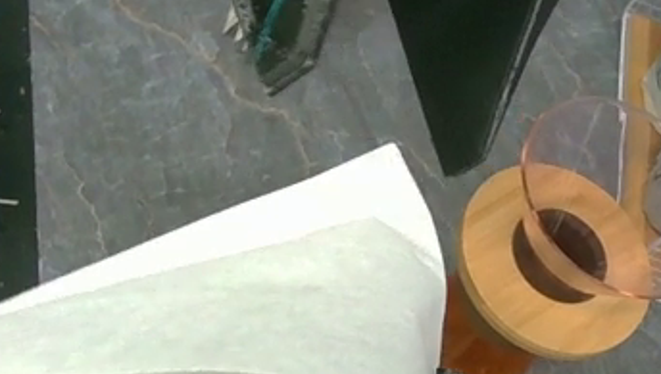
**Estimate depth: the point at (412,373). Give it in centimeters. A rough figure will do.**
I'd say 13 cm.

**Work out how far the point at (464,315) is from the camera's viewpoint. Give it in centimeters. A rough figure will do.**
Looks like 49 cm.

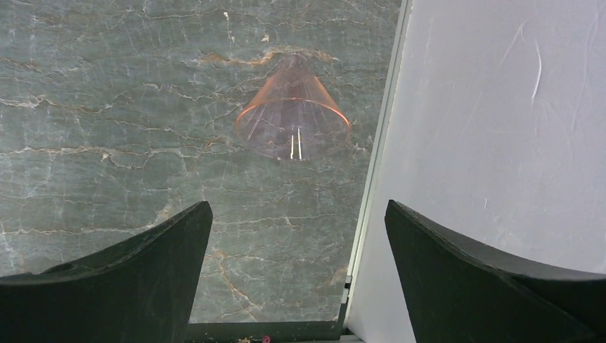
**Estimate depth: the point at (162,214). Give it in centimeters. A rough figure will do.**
I'd say 30 cm.

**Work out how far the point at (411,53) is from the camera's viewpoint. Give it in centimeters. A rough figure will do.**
Looks like 46 cm.

